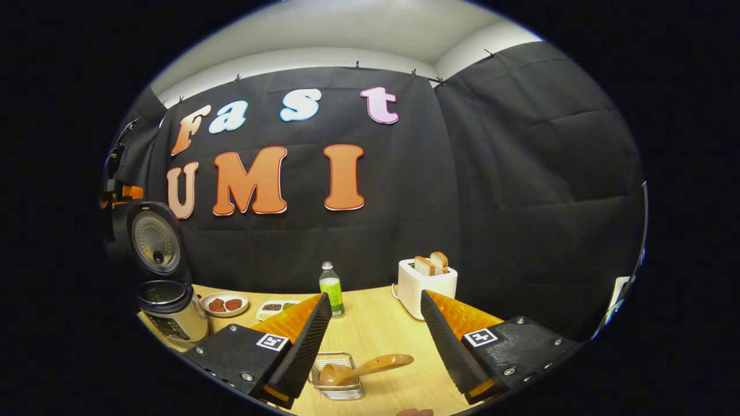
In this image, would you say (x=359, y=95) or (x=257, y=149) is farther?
(x=359, y=95)

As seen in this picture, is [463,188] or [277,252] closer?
[277,252]

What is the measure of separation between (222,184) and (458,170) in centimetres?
111.6

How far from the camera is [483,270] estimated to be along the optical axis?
0.704 meters

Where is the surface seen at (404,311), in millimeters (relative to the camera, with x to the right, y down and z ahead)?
(100, 347, 486)

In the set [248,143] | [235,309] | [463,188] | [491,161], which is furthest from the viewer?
[463,188]

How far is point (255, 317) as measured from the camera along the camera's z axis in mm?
401

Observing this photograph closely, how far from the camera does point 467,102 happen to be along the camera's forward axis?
73.8 centimetres

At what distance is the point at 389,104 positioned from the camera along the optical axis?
78.6 centimetres

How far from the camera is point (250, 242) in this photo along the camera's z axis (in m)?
0.637

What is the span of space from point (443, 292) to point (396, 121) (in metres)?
0.833

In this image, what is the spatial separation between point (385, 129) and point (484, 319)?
863mm

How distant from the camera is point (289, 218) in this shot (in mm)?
681

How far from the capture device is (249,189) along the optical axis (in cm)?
62.8

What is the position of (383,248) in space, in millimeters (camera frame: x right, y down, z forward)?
(51, 175, 772)

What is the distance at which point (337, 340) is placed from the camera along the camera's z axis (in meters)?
0.345

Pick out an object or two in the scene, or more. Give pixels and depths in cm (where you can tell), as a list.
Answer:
- wire holder [338, 392]
- wooden worktop [381, 329]: 39.6 cm
- rice cooker [171, 314]
- toaster [426, 284]: 39.9 cm
- wooden spoon [363, 369]

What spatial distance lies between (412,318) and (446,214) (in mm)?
576
